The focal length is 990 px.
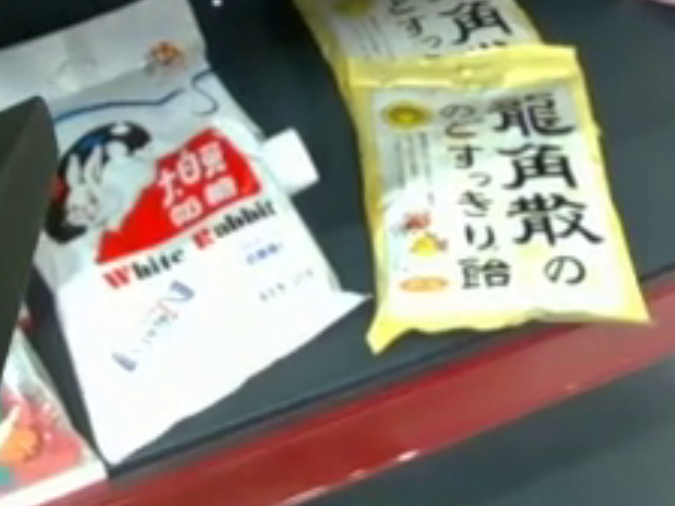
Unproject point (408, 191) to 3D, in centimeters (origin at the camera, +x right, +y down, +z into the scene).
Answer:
(3.6, -3.1, 50.1)

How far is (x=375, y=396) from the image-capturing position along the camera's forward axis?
463 mm

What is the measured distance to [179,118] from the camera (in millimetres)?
502

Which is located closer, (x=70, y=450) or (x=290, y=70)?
(x=70, y=450)

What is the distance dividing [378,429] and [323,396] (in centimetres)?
3.3

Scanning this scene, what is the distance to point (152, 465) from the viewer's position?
1.451 ft

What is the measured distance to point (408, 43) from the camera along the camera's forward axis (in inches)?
22.85

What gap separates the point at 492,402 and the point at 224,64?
0.854 feet

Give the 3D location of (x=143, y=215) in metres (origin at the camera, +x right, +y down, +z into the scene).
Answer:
(-0.092, -0.018, 0.475)

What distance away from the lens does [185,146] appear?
0.49 metres

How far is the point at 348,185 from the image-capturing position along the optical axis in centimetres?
52.8

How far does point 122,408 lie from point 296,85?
0.745 feet

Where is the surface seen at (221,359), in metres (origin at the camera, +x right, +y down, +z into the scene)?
(-0.052, 0.049, 0.456)

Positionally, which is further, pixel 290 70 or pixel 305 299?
pixel 290 70

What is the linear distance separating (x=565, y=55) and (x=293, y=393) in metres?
0.26

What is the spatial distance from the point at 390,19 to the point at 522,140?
0.413 feet

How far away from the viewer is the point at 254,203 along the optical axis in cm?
48.3

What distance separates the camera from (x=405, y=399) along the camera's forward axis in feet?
1.53

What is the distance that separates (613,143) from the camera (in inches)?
21.85

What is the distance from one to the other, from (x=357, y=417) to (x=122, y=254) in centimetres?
13.2
